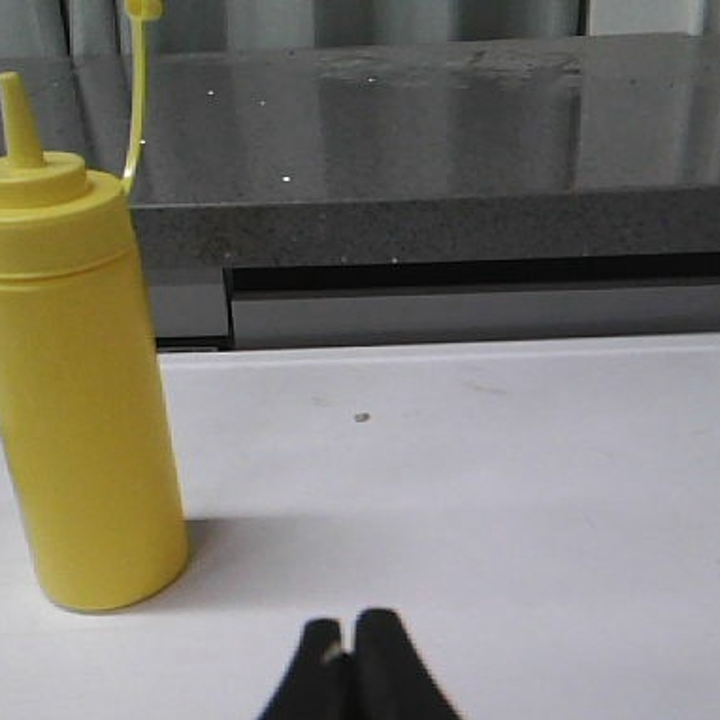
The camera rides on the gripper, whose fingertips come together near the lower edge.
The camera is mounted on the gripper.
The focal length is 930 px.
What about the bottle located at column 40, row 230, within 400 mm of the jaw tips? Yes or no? yes
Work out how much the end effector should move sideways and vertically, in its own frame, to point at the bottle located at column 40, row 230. left 103 mm; up 26 mm
